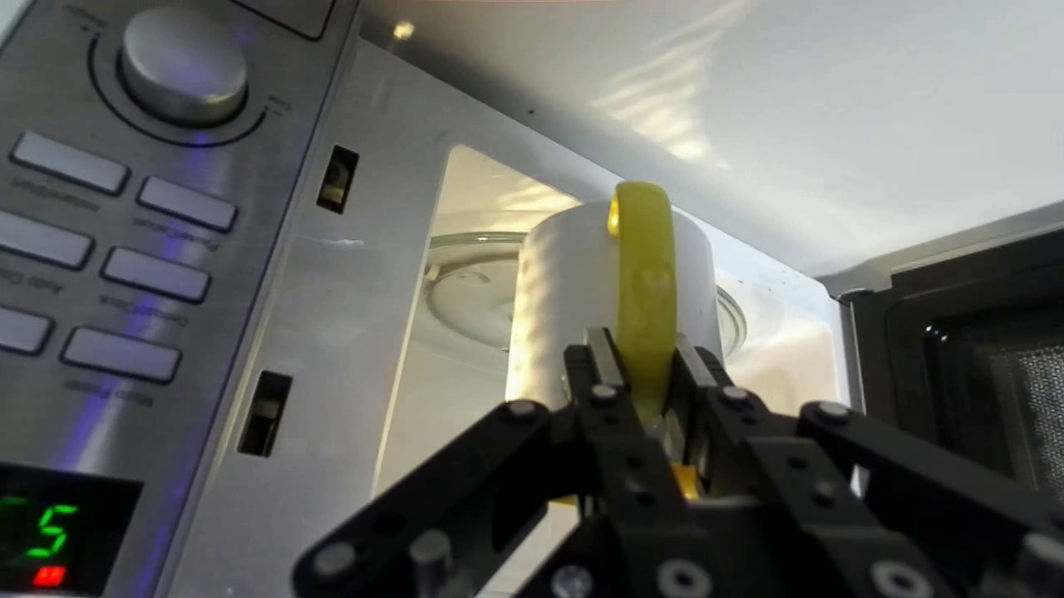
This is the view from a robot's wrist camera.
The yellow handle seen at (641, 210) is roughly 16 millimeters across.
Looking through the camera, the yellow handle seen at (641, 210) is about 170 millimeters away.
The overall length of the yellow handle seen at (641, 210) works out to 72 millimeters.
